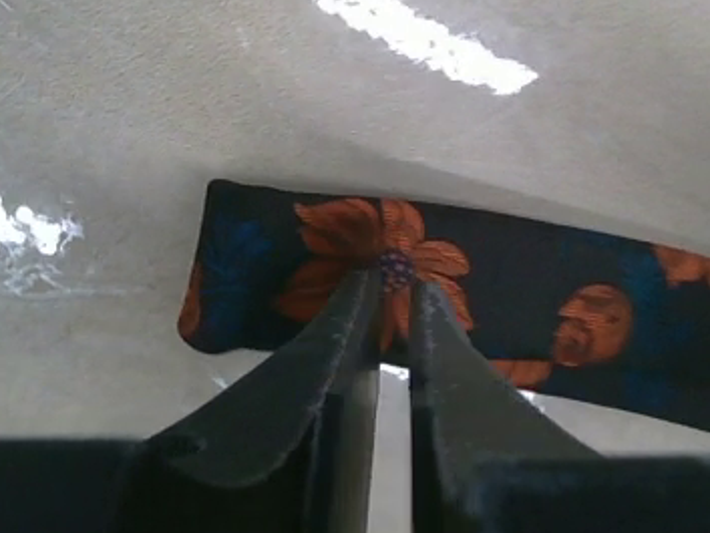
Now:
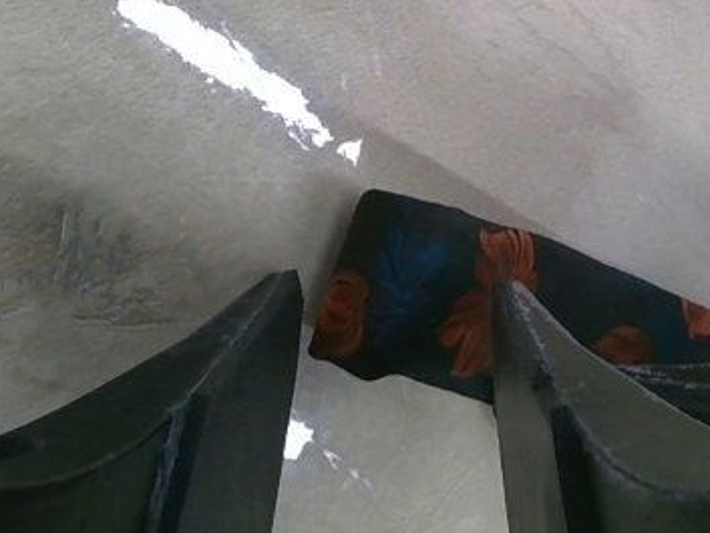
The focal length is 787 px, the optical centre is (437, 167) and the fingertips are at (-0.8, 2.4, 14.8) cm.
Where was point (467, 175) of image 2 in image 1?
[363, 134]
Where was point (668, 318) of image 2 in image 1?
[642, 269]
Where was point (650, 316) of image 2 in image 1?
[620, 269]
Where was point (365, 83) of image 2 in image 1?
[231, 56]
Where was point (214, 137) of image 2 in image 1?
[85, 124]
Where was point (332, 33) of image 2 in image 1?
[188, 13]
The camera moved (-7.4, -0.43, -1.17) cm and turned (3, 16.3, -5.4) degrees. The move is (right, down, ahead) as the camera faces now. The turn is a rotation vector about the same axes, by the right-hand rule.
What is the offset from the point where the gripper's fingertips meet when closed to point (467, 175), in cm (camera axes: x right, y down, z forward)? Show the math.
Same point in image 1: (363, 134)
Lens distortion: small
With the camera's turn undone = (363, 134) rotated by (-3, -16.3, 5.4) degrees = (127, 156)
Shift in x = 127 − 467 = -340 px
Pixels from centre = 127 − 437 = -310 px
Depth = (focal length × move right − pixels from centre × move ahead) / shift = (787 × (-7.4) − (-310) × (-1.17)) / (-340) = (-5823.8 − 362.7) / (-340) = -6186.5 / (-340) = 18.2 cm
Right of the camera = (x − centre x) × depth / focal length = (467 − 437) × 18.2 / 787 = 0.7 cm
Down from the camera = (y − centre y) × depth / focal length = (175 − 167) × 18.2 / 787 = 0.2 cm
From the fingertips = (right, down, depth) − fingertips = (0.7, 0.2, 18.2) − (-0.8, 2.4, 14.8) = (1.5, -2.2, 3.4) cm
Is that point where the fingertips would close? no
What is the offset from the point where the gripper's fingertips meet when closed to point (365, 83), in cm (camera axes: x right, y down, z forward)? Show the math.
Same point in image 1: (231, 56)
Lens distortion: small
With the camera's turn undone = (231, 56) rotated by (-3, -16.3, 5.4) degrees = (-21, 54)
Shift in x = -21 − 365 = -386 px
Pixels from centre = -21 − 437 = -458 px
Depth = (focal length × move right − pixels from centre × move ahead) / shift = (787 × (-7.4) − (-458) × (-1.17)) / (-386) = (-5823.8 − 535.86) / (-386) = -6359.66 / (-386) = 16.5 cm
Right of the camera = (x − centre x) × depth / focal length = (365 − 437) × 16.5 / 787 = -1.5 cm
Down from the camera = (y − centre y) × depth / focal length = (83 − 167) × 16.5 / 787 = -1.8 cm
From the fingertips = (right, down, depth) − fingertips = (-1.5, -1.8, 16.5) − (-0.8, 2.4, 14.8) = (-0.7, -4.2, 1.7) cm
Is that point where the fingertips would close? no
